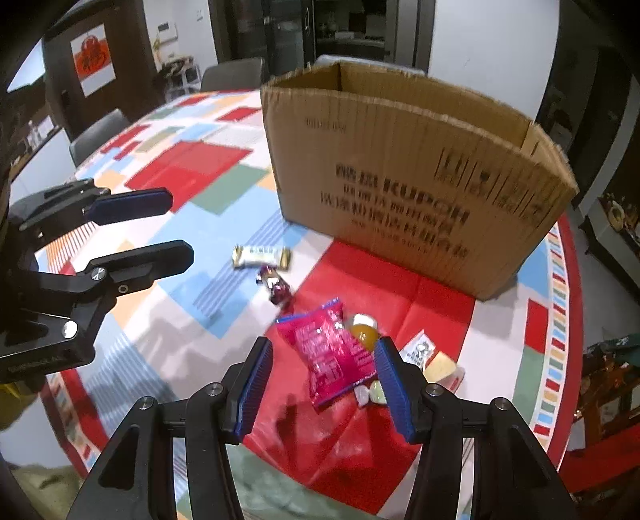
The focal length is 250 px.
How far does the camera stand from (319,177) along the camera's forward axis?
0.620 feet

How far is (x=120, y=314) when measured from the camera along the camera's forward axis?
0.681ft

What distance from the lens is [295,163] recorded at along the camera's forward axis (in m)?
0.188

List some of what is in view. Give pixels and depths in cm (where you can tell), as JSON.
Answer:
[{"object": "cardboard box", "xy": [400, 168], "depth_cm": 14.5}, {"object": "green candy", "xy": [376, 391]}]

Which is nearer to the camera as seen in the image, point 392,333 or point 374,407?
point 374,407

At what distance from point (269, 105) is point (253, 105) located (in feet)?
1.688

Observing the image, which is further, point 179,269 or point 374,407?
point 374,407

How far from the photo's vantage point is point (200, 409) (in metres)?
0.064

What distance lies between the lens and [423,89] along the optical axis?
7.51 inches

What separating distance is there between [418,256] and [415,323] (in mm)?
59

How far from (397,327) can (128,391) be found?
0.266 meters

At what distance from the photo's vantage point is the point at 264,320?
0.207 metres

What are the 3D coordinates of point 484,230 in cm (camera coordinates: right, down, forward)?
(11.3, -3.2, 14.5)

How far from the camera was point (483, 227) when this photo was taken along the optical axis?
0.144 meters

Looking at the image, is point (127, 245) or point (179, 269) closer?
point (179, 269)

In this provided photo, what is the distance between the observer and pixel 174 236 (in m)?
0.265

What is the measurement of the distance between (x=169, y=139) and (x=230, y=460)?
0.651 m

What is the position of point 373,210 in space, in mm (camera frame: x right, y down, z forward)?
(40, -52, 190)
